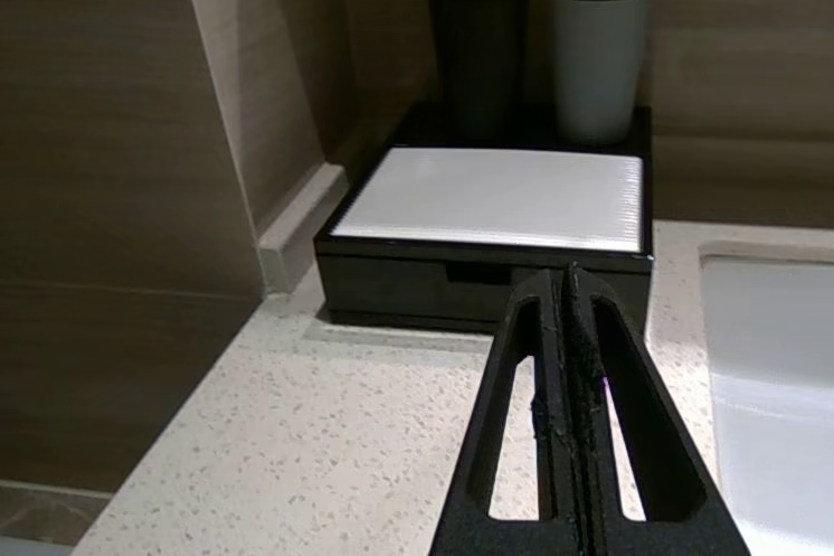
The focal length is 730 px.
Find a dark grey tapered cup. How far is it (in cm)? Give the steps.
Location: (602, 8)
Opposite edges: (553, 63), (642, 63)
Size in the image = 642 - 553 = 89 px
Real size ≈ 6.7 cm
Depth = focal length · real size / size in the image = 730 · 6.7 / 89 = 55.0 cm
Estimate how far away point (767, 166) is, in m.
0.64
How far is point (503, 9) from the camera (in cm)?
52.3
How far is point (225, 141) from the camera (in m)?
0.46
